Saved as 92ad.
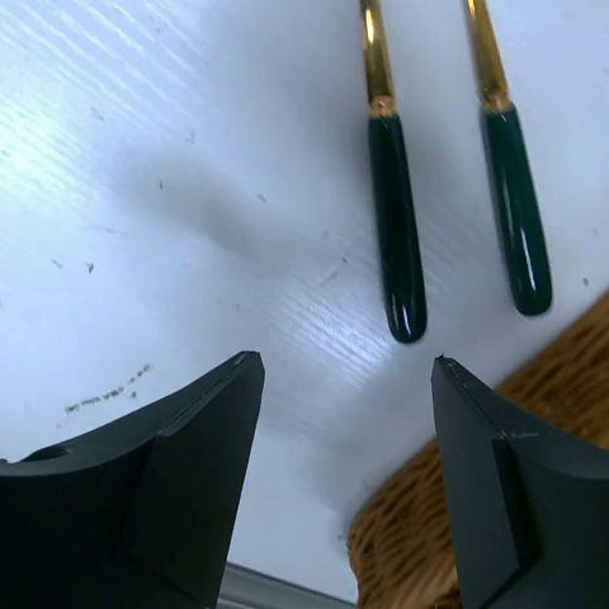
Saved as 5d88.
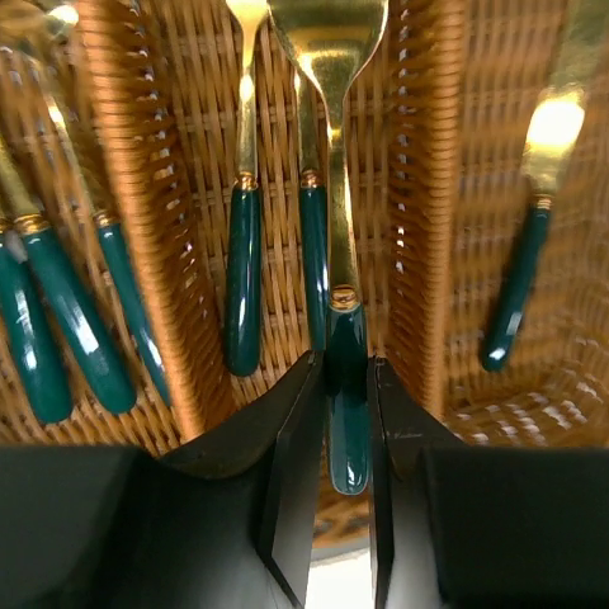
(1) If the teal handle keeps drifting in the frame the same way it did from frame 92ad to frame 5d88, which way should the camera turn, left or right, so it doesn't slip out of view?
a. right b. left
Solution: b
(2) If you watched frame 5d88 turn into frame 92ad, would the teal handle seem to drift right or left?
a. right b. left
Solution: a
